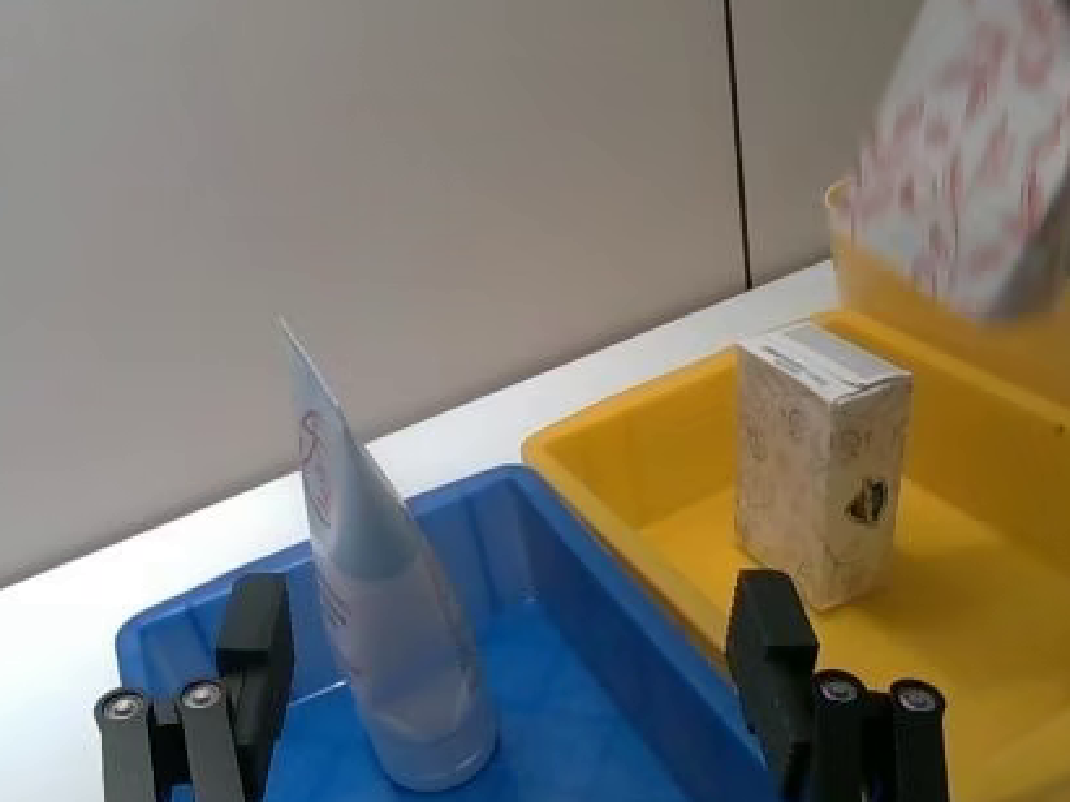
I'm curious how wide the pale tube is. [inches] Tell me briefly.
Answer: The pale tube: about 1.5 in.
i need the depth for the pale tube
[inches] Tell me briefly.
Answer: Close to 12.6 in.
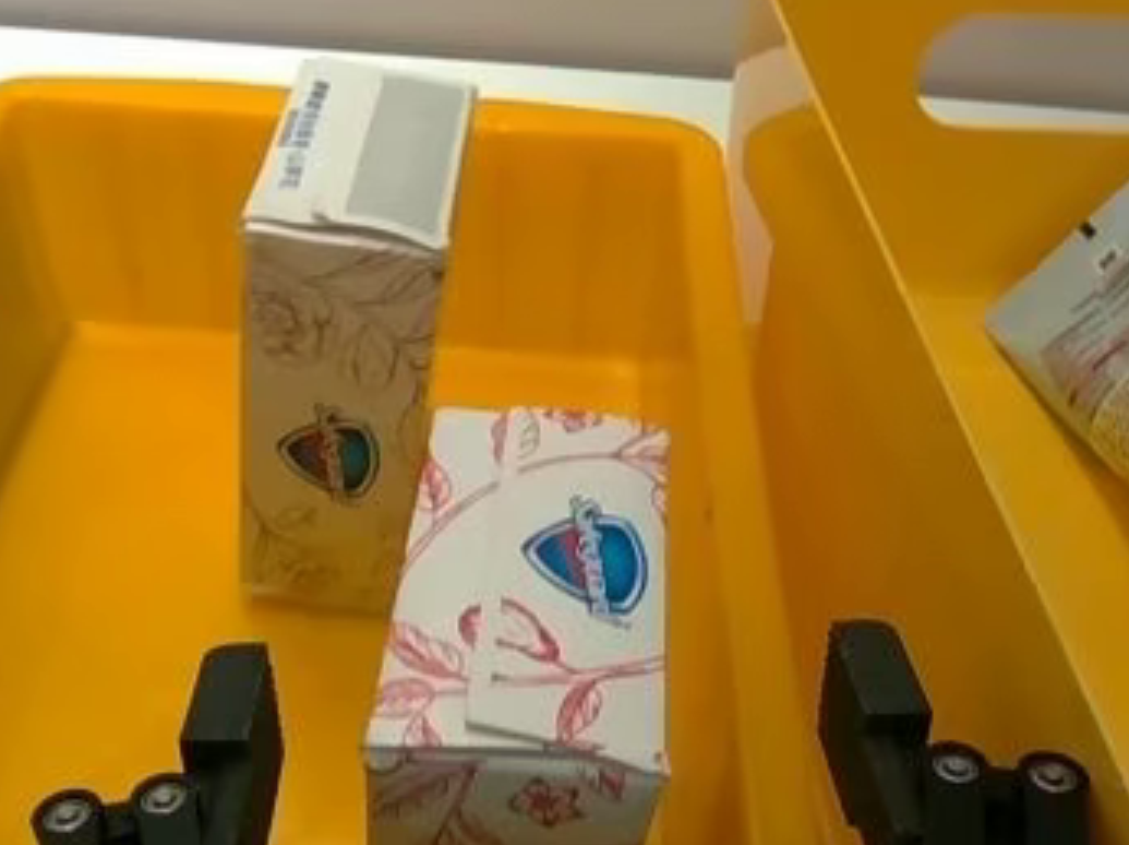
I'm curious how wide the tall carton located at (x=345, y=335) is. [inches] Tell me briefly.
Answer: The tall carton located at (x=345, y=335): about 1.3 in.
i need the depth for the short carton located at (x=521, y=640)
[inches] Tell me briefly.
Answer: Close to 5.9 in.
